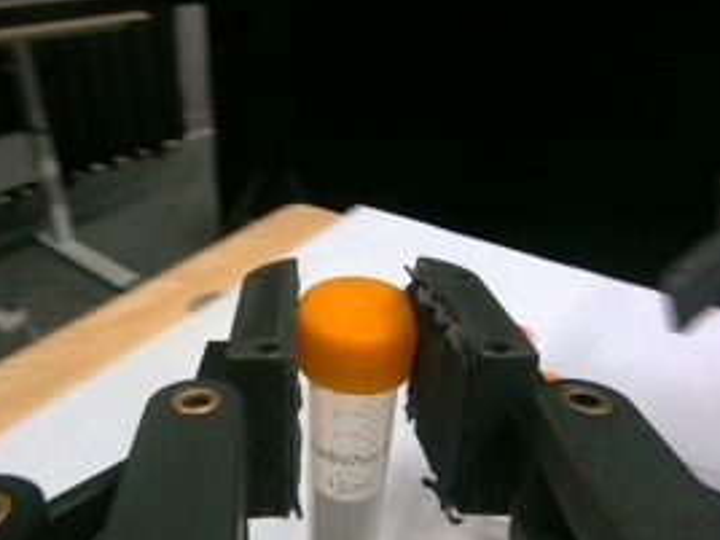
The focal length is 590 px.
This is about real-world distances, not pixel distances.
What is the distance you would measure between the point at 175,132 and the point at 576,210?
2042mm

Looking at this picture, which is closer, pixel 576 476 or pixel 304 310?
pixel 576 476

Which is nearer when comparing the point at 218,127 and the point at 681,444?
the point at 681,444

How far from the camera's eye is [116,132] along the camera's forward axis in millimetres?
2377

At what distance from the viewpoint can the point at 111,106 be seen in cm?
231.7

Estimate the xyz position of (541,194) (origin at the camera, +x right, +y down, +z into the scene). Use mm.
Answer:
(338, -141, 1145)

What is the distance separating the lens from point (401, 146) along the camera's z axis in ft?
4.38

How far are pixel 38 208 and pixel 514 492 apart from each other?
2.34m

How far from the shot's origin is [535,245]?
119.2cm

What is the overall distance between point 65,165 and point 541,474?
2508 mm

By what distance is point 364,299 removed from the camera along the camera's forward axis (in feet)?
0.30

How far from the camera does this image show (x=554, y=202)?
44.54 inches

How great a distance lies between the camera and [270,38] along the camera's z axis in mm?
1420

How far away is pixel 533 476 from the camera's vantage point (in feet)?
0.24

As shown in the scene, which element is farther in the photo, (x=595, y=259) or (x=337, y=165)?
(x=337, y=165)

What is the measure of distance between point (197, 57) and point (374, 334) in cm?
290.7

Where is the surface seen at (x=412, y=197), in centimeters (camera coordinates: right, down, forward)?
(11.7, -16.6, 137.0)

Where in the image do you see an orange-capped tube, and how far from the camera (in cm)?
(350, 412), 9.1 cm
